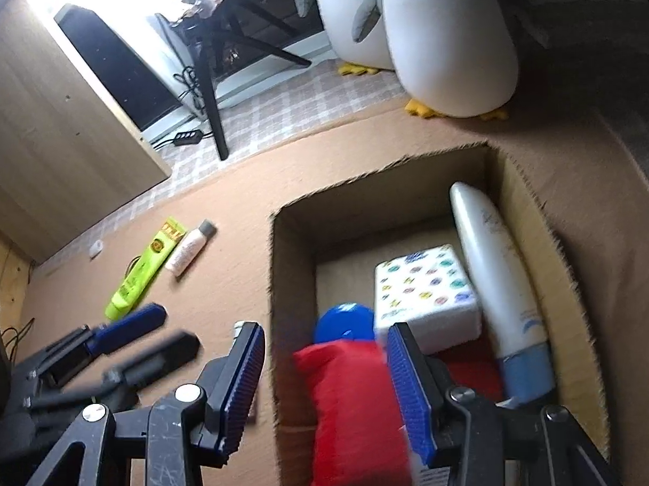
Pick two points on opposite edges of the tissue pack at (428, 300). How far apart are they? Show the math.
True span ≈ 5.5 cm
Edge pixels: (373, 318), (473, 287)
Span in the image = √((473 − 373)² + (318 − 287)²) = 105 px
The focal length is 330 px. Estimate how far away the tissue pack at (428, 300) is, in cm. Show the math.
Distance from the camera = focal length × true span / span in the image = 330 × 5.5 / 105 = 17.3 cm
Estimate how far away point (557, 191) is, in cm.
21.6
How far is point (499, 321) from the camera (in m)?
0.163
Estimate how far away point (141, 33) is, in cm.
34.7
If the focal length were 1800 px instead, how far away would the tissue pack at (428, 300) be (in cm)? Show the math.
Distance from the camera = focal length × true span / span in the image = 1800 × 5.5 / 105 = 94.3 cm
